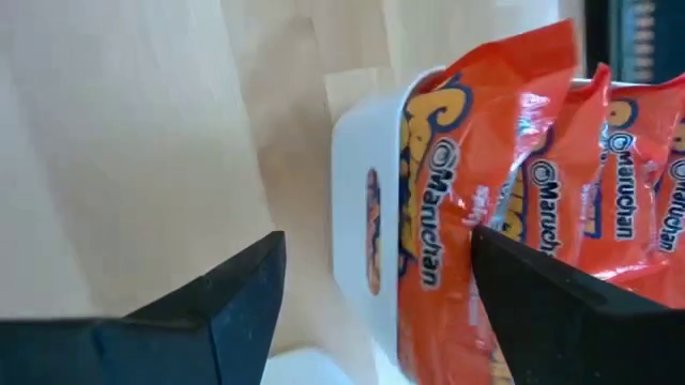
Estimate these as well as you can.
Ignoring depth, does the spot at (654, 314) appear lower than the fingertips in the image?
Yes.

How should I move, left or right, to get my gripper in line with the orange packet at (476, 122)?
Right.

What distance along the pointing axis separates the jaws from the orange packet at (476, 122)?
0.005 m.

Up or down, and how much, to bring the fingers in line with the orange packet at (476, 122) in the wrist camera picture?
0.040 m up.

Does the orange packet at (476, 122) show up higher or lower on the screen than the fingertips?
Higher.

